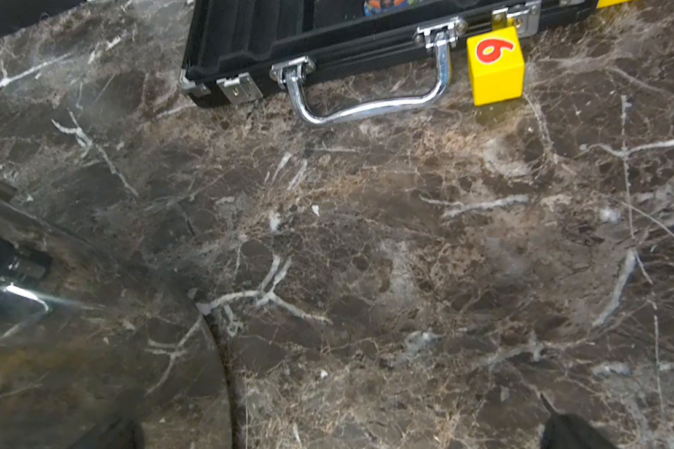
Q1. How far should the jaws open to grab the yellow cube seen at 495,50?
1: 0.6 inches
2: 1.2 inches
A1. 2

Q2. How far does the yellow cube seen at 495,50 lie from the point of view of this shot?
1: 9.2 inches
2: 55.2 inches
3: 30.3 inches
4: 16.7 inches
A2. 1

